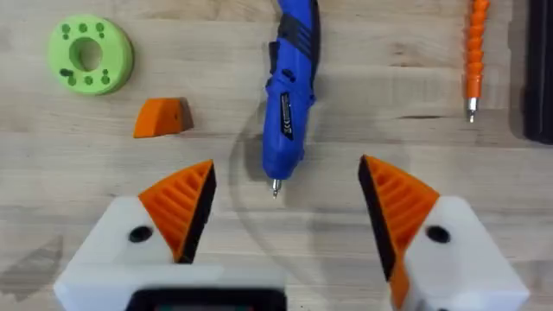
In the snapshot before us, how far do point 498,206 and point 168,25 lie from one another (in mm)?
453

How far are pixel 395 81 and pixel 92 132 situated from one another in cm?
36.7

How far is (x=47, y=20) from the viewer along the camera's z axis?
0.368m

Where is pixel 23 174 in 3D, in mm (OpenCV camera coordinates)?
(-317, 30, 389)

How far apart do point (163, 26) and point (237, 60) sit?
0.308 ft

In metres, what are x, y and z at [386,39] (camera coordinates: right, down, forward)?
(0.123, -0.130, 0.367)

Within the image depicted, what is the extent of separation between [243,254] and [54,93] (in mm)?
300

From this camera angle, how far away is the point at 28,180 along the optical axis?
390mm

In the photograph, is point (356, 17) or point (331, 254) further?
point (331, 254)

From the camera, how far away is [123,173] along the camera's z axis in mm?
388

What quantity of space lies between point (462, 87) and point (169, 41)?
34.8 centimetres

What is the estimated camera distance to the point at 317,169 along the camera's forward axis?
385mm

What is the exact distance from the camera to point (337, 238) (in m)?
0.395

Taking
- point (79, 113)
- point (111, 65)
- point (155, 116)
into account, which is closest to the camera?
point (155, 116)

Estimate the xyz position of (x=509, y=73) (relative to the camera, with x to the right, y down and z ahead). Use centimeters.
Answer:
(26.8, -9.1, 37.0)

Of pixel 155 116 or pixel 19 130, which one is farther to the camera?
pixel 19 130

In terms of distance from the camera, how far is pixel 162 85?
1.232 feet

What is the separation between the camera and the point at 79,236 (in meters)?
0.399

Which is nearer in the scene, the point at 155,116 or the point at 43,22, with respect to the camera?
the point at 155,116

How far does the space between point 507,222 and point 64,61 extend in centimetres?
55.7

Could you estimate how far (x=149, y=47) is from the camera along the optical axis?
37.0cm

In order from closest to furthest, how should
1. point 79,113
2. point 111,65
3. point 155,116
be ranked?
point 155,116 < point 111,65 < point 79,113

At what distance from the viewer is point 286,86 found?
1.096ft
